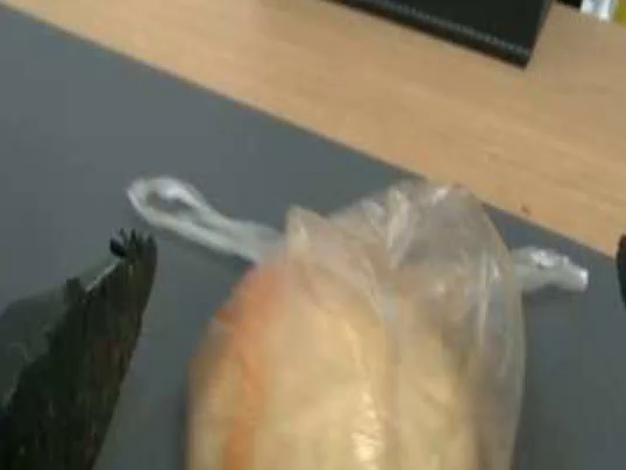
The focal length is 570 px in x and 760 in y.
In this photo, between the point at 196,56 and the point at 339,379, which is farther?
the point at 196,56

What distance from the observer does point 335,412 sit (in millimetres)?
126

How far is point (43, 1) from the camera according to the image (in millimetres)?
370

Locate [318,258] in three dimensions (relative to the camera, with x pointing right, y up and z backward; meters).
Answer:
(0.002, -0.005, -0.148)

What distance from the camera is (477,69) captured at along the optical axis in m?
0.35

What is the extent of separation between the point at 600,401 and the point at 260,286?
0.428 ft

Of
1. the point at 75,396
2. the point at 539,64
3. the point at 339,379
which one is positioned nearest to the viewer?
the point at 75,396

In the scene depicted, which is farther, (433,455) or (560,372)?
(560,372)

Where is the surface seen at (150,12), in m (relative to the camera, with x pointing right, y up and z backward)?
(-0.103, 0.107, -0.370)

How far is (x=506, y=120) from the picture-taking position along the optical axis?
318 mm

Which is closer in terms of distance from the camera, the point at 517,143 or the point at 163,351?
the point at 163,351

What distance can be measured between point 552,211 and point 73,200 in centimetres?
21.8

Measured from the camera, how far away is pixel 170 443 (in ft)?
0.58

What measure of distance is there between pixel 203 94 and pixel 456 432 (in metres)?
0.22

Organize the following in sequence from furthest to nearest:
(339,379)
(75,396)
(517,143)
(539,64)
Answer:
1. (539,64)
2. (517,143)
3. (339,379)
4. (75,396)

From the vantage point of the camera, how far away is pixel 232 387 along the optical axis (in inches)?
5.34

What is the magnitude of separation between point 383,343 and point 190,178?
0.15 m

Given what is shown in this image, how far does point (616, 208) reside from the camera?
272 mm

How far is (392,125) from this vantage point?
0.30 meters

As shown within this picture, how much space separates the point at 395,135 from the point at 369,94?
3.4 cm

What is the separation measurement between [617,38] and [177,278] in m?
0.35

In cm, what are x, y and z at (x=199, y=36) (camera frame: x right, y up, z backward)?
(-6.9, 9.2, -35.4)

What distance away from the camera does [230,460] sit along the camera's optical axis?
0.13m
